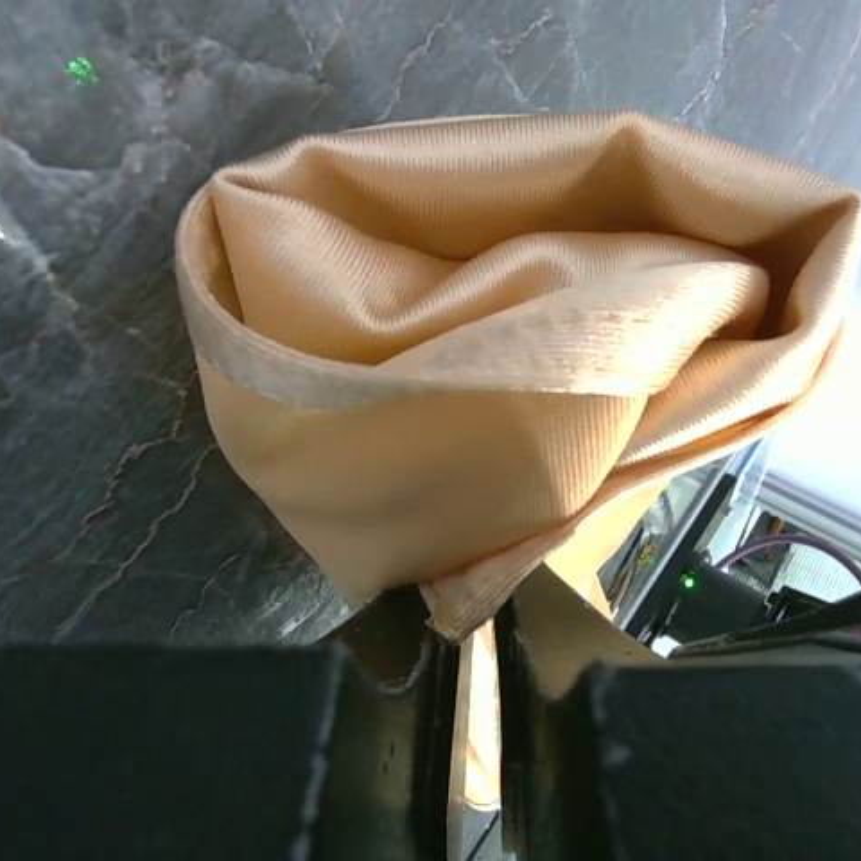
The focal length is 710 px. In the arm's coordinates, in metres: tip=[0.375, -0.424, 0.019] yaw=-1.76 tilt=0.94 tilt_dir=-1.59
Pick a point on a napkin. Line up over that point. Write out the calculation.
Napkin: at (513, 359)
Where the gripper would land: (445, 501)
Gap right in the picture ≈ -0.029 m (measured parallel to the ground, though from here the point appears right of the landing spot)
Gap up in the picture ≈ 0.072 m
Picture right, in the arm's axes = (cos(yaw), sin(yaw)) = (cos(-1.76), sin(-1.76)) = (-0.188, -0.982)
Picture up, in the arm's axes = (-sin(yaw), cos(yaw)) = (0.982, -0.188)
Move = gap right × picture right + gap up × picture up = -0.029 × (-0.188, -0.982) + 0.072 × (0.982, -0.188) = (0.076, 0.015) m
Target = tip + move = (0.375, -0.424) + (0.076, 0.015) = (0.451, -0.409) m
Distance to move = √(0.076² + 0.015²) = 0.077 m
Lined up before the move (within 0.02 m)? 0.077 ≥ 0.02, so no
